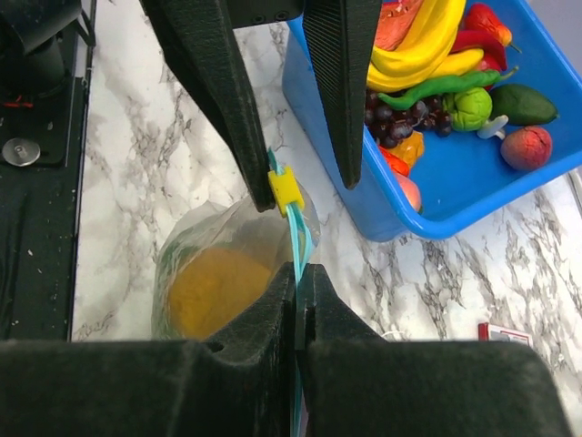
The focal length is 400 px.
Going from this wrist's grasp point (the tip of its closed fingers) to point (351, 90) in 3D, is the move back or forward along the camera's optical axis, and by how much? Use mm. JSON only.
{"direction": "back", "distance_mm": 19}

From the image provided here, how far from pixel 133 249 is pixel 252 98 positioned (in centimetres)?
30.5

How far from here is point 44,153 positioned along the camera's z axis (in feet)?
1.292

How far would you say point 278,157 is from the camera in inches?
18.67

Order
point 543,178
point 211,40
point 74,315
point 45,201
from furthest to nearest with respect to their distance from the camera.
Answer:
point 543,178 > point 45,201 > point 74,315 > point 211,40

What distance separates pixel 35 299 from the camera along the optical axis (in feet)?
1.154

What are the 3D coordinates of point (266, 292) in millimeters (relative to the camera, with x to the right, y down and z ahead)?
(-6, 21, 110)

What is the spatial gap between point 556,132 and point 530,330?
283mm

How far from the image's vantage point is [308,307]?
0.097 metres

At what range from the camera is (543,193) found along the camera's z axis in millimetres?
591

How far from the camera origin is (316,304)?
9.8cm

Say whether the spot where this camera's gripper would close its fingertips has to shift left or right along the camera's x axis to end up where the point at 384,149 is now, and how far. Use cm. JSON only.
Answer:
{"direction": "right", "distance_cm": 10.8}

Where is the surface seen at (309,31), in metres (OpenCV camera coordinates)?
(0.007, -0.070, 0.148)

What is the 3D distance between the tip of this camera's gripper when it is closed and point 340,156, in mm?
45

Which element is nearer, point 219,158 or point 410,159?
point 219,158

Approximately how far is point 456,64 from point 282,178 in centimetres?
48.0

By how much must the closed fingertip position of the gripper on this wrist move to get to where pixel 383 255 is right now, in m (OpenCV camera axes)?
(0.106, 0.025, 0.316)

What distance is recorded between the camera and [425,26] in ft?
1.506

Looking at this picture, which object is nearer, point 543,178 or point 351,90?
point 351,90

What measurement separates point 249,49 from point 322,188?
21.2 centimetres

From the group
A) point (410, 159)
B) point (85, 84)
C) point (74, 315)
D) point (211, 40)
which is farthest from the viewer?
point (410, 159)

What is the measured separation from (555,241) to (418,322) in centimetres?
28.8

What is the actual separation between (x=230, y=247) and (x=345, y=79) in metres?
0.110

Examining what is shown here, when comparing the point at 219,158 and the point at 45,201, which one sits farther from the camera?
the point at 219,158

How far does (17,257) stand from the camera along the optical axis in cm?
36.0

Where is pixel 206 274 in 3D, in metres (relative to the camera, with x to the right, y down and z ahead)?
(-0.042, 0.029, 0.205)

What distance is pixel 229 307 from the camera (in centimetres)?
19.6
